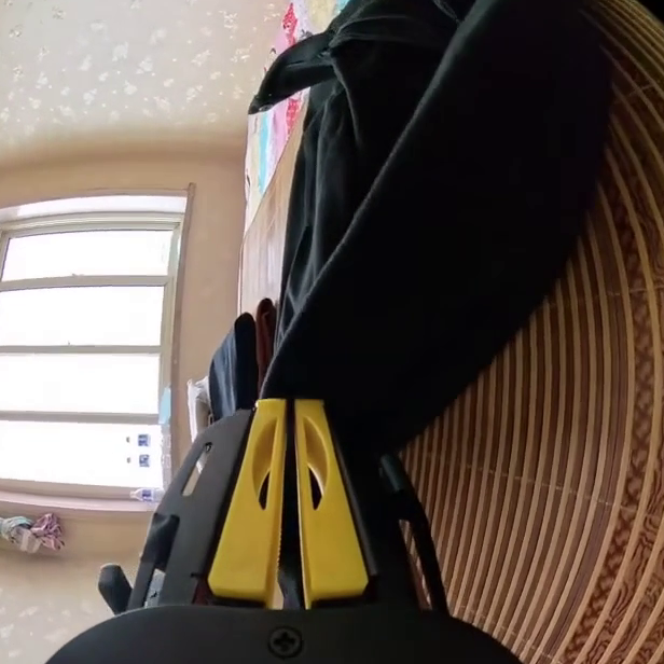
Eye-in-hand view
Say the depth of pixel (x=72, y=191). From where the picture was taken, pixel (x=72, y=191) is about 1.375 m away.
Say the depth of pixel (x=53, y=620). From where the picture was taken, pixel (x=53, y=620) is about 0.519 m away.
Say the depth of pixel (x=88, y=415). From where the picture was taken, pixel (x=88, y=415) is about 1.407 m away.
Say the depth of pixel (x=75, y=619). From where the picture was taken, pixel (x=75, y=619) is about 0.597 m away.
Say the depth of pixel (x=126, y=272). From where the picture was taken, pixel (x=126, y=272) is about 1.675 m away.
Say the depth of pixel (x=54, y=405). From where the picture was taken, pixel (x=54, y=405) is about 1.332 m away.
